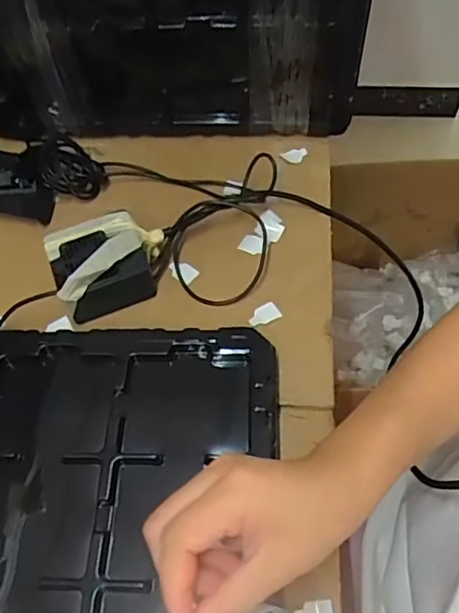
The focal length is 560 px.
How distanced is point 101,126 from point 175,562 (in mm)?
455

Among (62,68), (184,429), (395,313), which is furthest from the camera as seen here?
(395,313)

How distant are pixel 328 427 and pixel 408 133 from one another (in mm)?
1402

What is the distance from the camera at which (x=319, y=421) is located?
432 mm

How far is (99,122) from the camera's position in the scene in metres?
0.58

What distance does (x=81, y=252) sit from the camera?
451 millimetres

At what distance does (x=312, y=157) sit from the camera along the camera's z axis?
22.14 inches

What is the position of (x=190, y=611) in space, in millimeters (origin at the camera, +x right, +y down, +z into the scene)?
(-19, 148, 270)

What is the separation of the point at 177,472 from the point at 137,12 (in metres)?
0.48

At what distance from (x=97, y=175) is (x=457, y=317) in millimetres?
362

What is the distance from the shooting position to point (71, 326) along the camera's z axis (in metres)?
0.48

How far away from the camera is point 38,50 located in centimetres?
51.2

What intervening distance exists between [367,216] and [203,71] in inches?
19.49

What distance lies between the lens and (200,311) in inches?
19.04

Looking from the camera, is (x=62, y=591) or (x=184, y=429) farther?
(x=184, y=429)

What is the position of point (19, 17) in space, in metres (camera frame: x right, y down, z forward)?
(-0.183, -0.253, 0.485)

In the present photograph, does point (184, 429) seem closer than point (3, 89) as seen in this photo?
Yes

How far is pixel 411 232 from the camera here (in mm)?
1064

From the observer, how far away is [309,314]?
47.6cm

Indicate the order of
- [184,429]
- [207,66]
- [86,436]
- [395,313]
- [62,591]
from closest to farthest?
[62,591] < [86,436] < [184,429] < [207,66] < [395,313]

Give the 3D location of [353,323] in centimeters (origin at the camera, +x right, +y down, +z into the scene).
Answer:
(22.5, 3.1, 101.2)

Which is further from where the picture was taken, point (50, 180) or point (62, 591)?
point (50, 180)

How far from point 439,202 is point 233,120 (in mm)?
559
